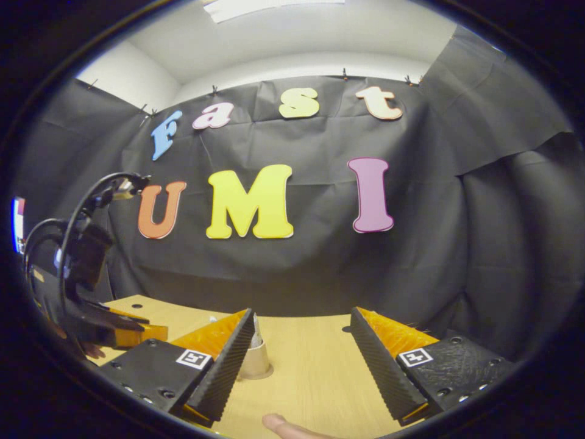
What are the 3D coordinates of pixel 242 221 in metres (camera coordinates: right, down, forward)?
(-0.194, 0.009, 0.733)

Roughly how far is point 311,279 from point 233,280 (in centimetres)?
29.5

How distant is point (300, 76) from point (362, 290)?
4.394 ft

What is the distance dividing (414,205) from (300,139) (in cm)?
56.0

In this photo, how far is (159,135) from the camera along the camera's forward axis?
949 mm

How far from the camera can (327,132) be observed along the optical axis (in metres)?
0.771

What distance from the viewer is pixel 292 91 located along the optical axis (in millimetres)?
857

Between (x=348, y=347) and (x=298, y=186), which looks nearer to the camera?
(x=348, y=347)

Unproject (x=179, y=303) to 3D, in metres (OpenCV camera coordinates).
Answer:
(-0.516, 0.420, 0.695)

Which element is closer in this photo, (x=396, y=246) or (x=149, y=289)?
(x=396, y=246)

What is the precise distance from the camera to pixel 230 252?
71.2 centimetres

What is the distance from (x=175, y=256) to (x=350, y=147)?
35.67 inches

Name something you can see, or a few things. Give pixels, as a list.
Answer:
- cup (256,360)

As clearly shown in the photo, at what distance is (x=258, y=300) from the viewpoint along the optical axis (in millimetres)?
676

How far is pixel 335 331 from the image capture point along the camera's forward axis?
0.515 meters

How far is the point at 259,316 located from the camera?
0.666 metres

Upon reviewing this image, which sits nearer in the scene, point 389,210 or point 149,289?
point 389,210

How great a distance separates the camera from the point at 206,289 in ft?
2.276
